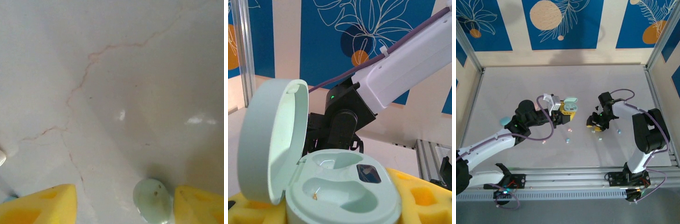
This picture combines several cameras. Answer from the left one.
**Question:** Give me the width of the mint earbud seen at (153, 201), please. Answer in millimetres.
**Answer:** 16

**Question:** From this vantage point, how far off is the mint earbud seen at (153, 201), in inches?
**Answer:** 3.8

